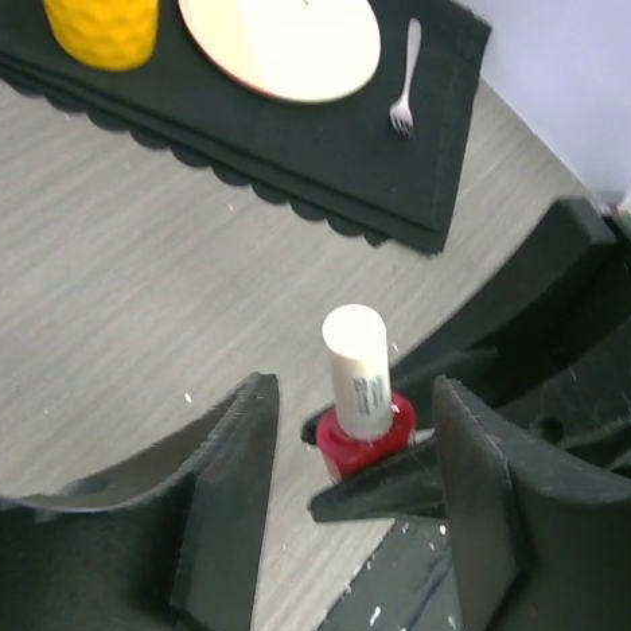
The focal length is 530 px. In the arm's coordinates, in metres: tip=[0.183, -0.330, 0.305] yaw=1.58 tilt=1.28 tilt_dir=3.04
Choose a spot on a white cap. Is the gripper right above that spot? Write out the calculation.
White cap: at (355, 330)
Where the gripper would land: (355, 390)
Gap right in the image ≈ -0.010 m
Gap up in the image ≈ 0.007 m
Image right, in the arm's axes = (cos(yaw), sin(yaw)) = (cos(1.58), sin(1.58)) = (-0.009, 1.000)
Image up, in the arm's axes = (-sin(yaw), cos(yaw)) = (-1.000, -0.009)
Move = gap right × image right + gap up × image up = -0.010 × (-0.009, 1.000) + 0.007 × (-1.000, -0.009) = (-0.007, -0.010) m
Target = tip + move = (0.183, -0.330) + (-0.007, -0.010) = (0.176, -0.340) m
Length of the move = √((-0.007)² + (-0.010)²) = 0.012 m
Lined up (within 0.02 m)? 0.012 < 0.02, so yes
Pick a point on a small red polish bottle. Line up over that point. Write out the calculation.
Small red polish bottle: at (370, 424)
Where the gripper would land: (355, 390)
Gap right in the image ≈ 0.006 m
Gap up in the image ≈ -0.008 m
Image right, in the arm's axes = (cos(yaw), sin(yaw)) = (cos(1.58), sin(1.58)) = (-0.009, 1.000)
Image up, in the arm's axes = (-sin(yaw), cos(yaw)) = (-1.000, -0.009)
Move = gap right × image right + gap up × image up = 0.006 × (-0.009, 1.000) + (-0.008) × (-1.000, -0.009) = (0.008, 0.006) m
Target = tip + move = (0.183, -0.330) + (0.008, 0.006) = (0.191, -0.324) m
Length of the move = √(0.008² + 0.006²) = 0.010 m
Lined up before moving (within 0.02 m)? 0.010 < 0.02, so yes
